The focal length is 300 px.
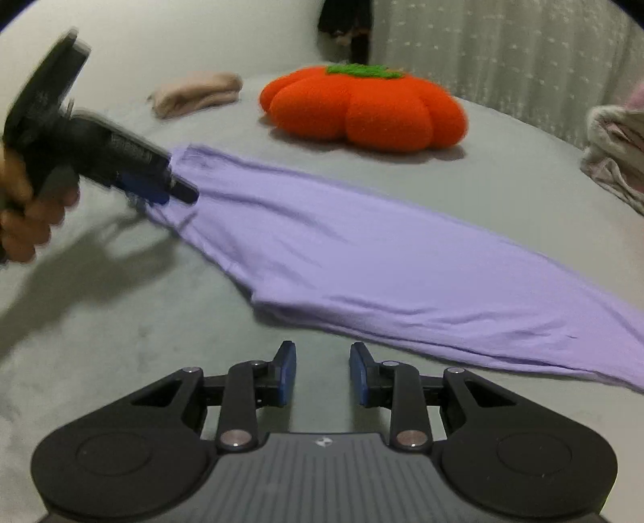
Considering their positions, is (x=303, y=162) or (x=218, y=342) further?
(x=303, y=162)

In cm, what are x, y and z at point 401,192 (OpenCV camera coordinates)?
(8.7, -9.5, 31.6)

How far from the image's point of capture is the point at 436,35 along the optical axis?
156.7 centimetres

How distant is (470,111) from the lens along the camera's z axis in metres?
0.814

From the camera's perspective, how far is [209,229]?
243 mm

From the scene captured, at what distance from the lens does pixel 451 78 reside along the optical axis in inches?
67.86

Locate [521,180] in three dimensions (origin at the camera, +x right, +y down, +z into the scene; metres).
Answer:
(0.327, -0.160, 0.397)

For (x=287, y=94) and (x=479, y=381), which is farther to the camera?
(x=287, y=94)

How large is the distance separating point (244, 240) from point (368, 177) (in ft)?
0.594

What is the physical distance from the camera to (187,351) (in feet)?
0.537

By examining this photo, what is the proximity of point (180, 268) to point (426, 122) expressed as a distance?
1.178ft

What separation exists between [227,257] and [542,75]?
90.53 inches

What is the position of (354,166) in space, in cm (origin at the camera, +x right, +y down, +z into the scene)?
(3.9, -13.9, 35.7)

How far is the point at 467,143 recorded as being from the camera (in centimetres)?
50.1

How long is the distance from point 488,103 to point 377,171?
2.037m

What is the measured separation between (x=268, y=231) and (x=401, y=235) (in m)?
0.112

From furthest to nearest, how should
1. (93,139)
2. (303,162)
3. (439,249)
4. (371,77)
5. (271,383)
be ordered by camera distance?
(371,77)
(303,162)
(439,249)
(93,139)
(271,383)

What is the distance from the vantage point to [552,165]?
516mm

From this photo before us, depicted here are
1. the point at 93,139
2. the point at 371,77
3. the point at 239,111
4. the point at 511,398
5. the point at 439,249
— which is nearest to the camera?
the point at 511,398

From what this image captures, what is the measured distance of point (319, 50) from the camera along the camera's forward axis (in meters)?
2.023

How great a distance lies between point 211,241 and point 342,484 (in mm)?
223

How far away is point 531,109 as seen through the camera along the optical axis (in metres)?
1.461

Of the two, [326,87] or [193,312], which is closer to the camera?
[193,312]
